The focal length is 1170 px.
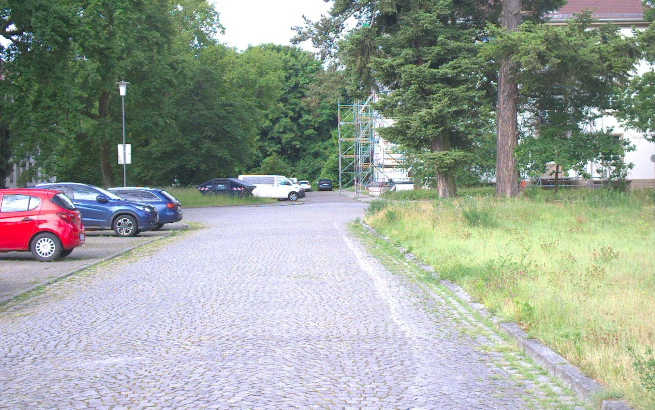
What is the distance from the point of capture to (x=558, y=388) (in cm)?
900

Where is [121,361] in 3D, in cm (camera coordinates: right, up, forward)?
(-181, -141, 1036)

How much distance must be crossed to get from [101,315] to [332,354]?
429 centimetres

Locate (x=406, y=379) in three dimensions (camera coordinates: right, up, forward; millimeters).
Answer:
(630, -1375, 9103)

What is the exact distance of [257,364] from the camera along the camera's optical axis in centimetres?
1006

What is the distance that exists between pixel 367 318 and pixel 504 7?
3777 cm

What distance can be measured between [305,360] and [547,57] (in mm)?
30328

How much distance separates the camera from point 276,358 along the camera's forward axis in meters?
10.2

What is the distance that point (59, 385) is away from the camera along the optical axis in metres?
9.21

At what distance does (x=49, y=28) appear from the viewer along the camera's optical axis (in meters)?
51.6

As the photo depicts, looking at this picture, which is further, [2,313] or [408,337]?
[2,313]

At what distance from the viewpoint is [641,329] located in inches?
422

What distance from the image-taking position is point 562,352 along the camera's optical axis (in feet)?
32.7

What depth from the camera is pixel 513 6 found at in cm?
4525

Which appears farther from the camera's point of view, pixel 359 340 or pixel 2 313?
pixel 2 313

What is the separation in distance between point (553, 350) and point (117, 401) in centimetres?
392

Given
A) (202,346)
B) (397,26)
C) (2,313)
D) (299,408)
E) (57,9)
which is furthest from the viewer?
(57,9)

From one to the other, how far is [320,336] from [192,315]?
90.2 inches

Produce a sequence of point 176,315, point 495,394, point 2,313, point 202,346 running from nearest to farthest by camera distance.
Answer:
point 495,394 < point 202,346 < point 176,315 < point 2,313

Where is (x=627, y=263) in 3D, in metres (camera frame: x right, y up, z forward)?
(4.58, -0.94, 17.72)

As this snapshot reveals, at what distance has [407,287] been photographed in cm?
1692

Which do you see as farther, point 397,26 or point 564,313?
point 397,26

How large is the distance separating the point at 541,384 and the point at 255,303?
236 inches
